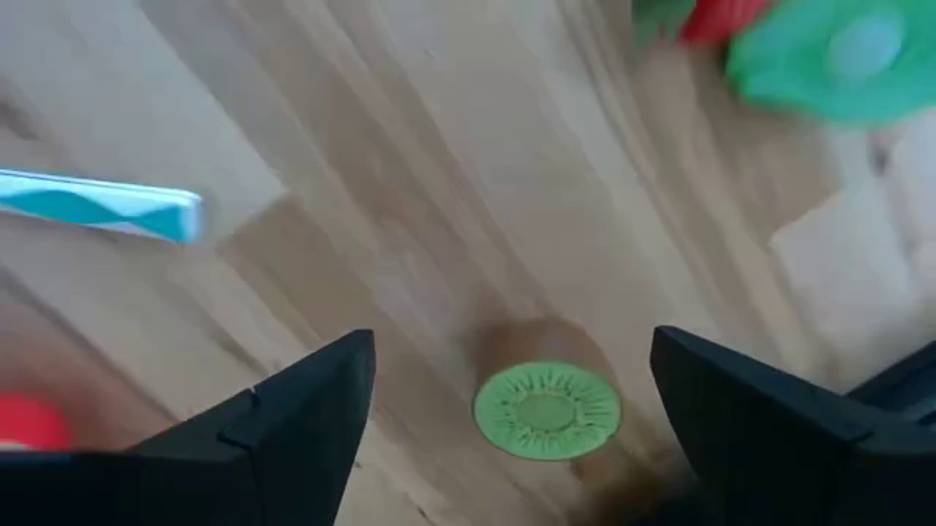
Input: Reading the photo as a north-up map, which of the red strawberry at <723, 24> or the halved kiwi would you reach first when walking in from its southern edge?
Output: the halved kiwi
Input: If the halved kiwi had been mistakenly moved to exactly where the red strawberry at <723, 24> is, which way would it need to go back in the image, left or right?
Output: left
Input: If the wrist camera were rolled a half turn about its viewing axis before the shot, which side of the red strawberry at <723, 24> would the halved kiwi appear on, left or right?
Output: right
